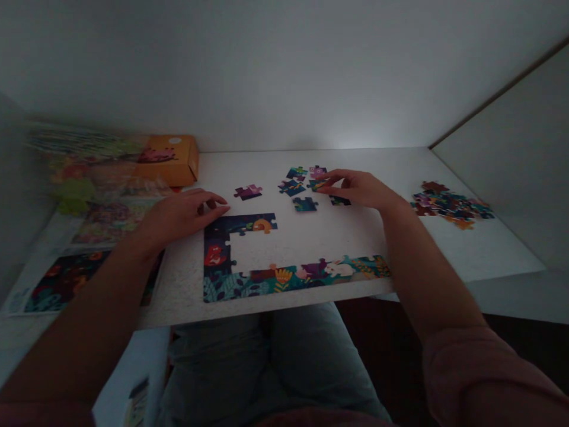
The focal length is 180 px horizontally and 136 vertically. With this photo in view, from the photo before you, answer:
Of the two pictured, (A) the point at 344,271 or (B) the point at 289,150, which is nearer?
(A) the point at 344,271

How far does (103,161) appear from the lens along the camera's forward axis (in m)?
0.294

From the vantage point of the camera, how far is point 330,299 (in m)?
0.298

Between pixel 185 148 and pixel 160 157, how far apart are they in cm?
5.4

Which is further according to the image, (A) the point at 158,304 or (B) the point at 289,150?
(B) the point at 289,150

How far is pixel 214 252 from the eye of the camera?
309 millimetres

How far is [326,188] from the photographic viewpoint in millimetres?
357

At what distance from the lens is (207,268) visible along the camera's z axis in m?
0.296

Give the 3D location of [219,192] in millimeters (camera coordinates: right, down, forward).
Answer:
(-138, -60, 381)

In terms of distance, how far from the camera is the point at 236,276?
29.5 cm

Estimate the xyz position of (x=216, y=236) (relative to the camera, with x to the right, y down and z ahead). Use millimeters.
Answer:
(-123, 55, 325)

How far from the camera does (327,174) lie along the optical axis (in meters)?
0.372

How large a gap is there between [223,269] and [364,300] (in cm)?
83.0

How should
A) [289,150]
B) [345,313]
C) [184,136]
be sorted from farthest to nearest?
[345,313]
[289,150]
[184,136]

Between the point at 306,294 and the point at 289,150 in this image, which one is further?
the point at 289,150

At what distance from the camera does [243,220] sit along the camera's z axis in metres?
0.347

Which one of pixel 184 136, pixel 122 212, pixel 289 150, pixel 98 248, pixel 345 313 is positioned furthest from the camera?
pixel 345 313

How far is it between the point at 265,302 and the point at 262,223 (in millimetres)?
171

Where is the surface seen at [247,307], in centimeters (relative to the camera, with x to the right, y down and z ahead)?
(-5.6, 18.4, 27.2)

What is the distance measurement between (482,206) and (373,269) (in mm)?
343

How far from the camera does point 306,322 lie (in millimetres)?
406

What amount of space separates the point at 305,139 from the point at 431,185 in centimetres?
34.1

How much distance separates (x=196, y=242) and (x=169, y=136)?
0.991ft
